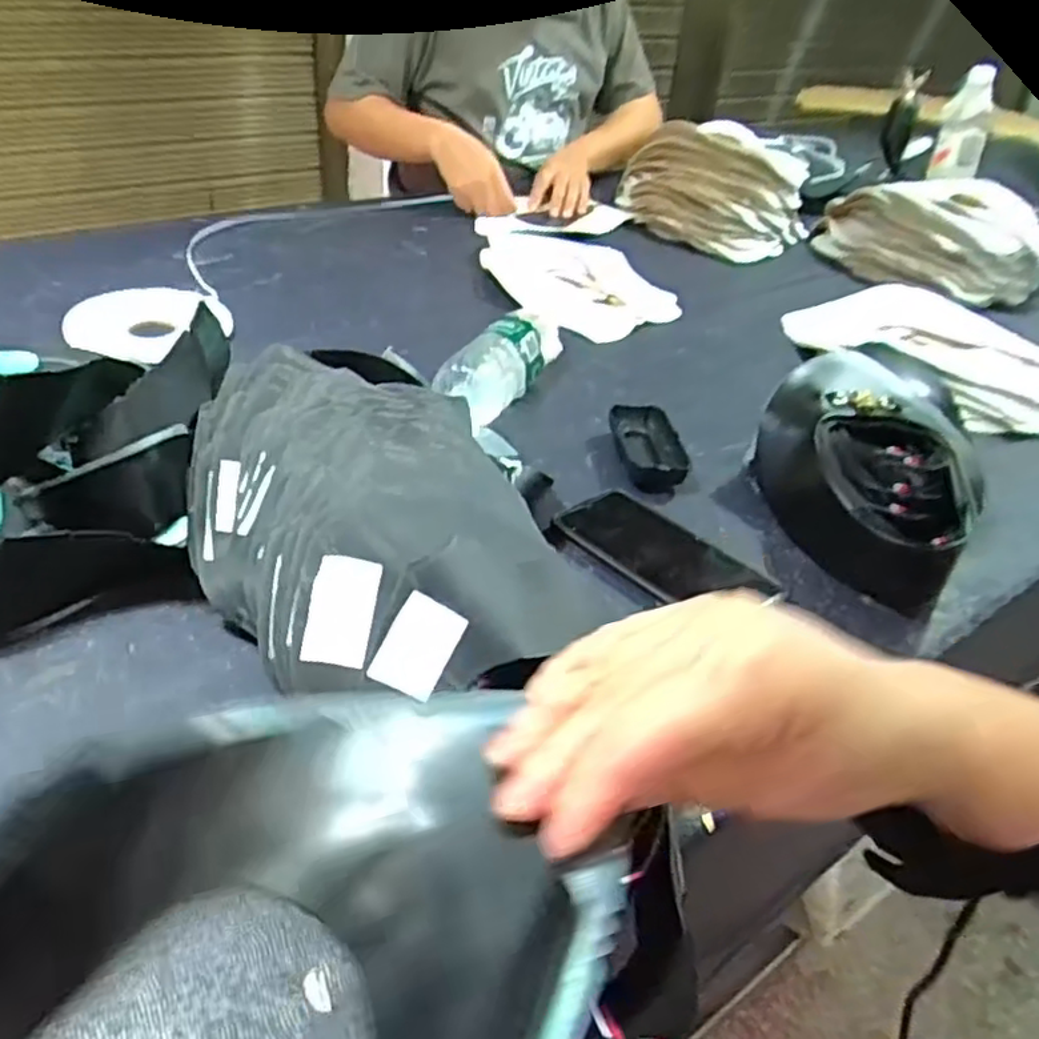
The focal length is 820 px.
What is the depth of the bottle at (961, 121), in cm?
131.0
